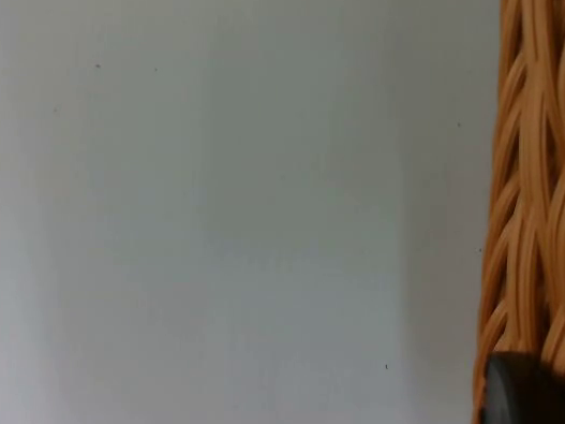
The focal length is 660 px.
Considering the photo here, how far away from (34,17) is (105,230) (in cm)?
7.2

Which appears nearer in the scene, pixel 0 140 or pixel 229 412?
pixel 0 140

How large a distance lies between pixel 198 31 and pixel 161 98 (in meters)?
0.027

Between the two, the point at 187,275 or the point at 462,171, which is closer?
the point at 187,275

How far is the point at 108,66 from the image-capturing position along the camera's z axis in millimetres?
225

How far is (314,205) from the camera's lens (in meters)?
0.257

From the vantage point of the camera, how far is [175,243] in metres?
0.238

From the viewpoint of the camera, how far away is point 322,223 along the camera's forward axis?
0.259 m

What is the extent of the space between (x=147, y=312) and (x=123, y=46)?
93mm

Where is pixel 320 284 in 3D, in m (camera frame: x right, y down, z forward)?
(0.015, 0.029, 0.261)

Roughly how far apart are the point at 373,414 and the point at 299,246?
8.0 centimetres

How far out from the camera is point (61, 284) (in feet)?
0.740

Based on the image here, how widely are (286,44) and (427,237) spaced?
99 mm

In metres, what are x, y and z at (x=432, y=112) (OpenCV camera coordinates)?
(0.062, -0.041, 0.273)

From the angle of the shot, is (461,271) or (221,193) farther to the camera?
(461,271)

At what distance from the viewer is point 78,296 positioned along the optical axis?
228 millimetres

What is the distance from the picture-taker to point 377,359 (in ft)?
0.897

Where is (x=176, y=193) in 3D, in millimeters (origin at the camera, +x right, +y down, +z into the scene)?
(-38, -7, 237)

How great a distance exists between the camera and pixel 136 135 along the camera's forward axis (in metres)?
0.230

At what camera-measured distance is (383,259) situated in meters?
0.270

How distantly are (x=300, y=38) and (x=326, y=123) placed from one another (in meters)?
0.034
